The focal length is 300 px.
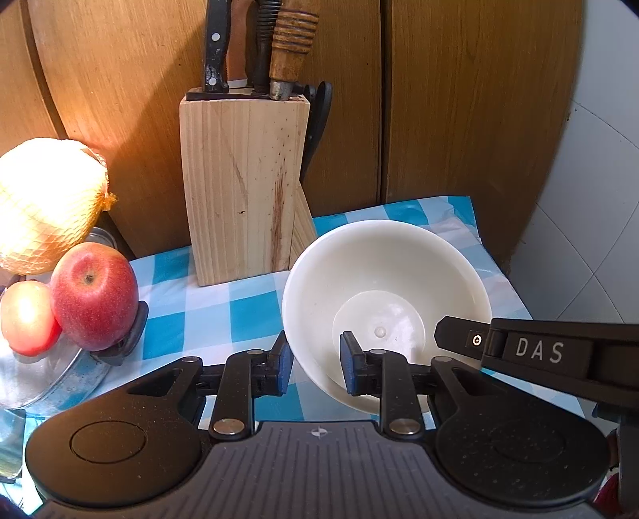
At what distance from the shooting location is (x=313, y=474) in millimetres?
47

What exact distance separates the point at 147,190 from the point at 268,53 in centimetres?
21.5

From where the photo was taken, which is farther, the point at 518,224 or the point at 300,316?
the point at 518,224

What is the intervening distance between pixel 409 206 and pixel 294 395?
295mm

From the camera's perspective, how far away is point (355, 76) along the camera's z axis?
272mm

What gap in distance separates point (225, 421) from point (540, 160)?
1.929 ft

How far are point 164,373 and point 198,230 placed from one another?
22.5 cm

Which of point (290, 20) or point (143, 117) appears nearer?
point (290, 20)

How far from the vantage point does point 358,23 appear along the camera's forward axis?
226 mm

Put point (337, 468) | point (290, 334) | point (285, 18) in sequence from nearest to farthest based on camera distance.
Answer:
point (337, 468), point (290, 334), point (285, 18)

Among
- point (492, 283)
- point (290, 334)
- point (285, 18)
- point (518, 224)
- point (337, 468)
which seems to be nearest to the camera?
point (337, 468)

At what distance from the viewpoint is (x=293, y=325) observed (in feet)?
0.444

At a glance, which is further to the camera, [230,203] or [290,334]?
[230,203]

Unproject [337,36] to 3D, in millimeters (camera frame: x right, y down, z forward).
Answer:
(18, -236, 235)

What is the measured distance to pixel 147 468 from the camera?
4.3cm

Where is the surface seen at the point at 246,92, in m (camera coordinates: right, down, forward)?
(-0.066, -0.160, 0.230)

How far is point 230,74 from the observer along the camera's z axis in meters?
0.227

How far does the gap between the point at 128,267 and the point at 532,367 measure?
0.260 m

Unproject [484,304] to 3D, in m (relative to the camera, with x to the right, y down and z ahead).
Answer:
(0.089, 0.019, 0.142)

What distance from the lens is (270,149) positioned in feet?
0.790

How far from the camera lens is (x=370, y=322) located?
17.5 cm

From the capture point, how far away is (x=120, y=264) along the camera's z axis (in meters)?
0.193

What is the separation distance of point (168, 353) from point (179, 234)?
0.543ft
